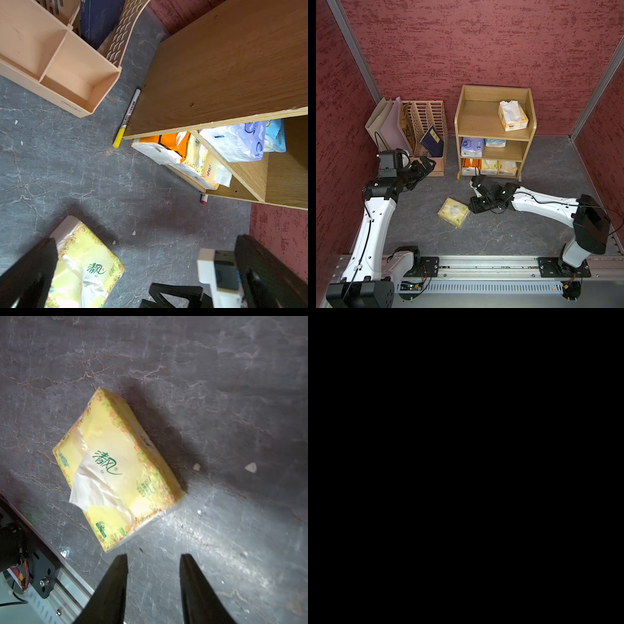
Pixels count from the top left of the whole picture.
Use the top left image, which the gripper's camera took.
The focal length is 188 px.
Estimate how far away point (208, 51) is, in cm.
31.2
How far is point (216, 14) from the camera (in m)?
0.349
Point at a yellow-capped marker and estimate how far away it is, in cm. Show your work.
Pixel: (125, 120)
Endpoints: (115, 148), (139, 88)
Size in pixels = √((139 − 115)² + (148 − 88)²) = 65 px
Physical size ≈ 13.7 cm
Distance = focal length × physical size ÷ size in pixels = 188 × 13.7 ÷ 65 = 39.6 cm
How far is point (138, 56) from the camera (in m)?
0.437
